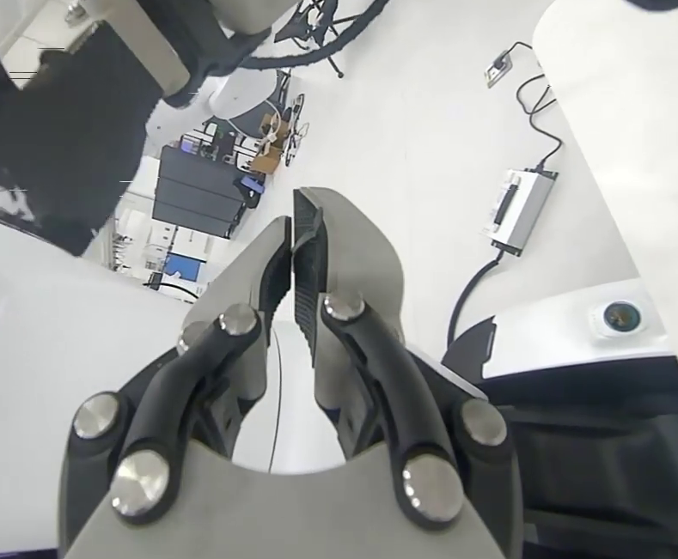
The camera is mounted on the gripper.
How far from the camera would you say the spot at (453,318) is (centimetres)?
Depth: 156.3 cm.
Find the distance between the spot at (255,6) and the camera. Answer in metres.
It's 0.089 m away.
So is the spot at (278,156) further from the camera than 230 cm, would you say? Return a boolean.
True
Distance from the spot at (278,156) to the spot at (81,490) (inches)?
It comes to 180.4 in.
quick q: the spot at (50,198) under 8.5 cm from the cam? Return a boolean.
True
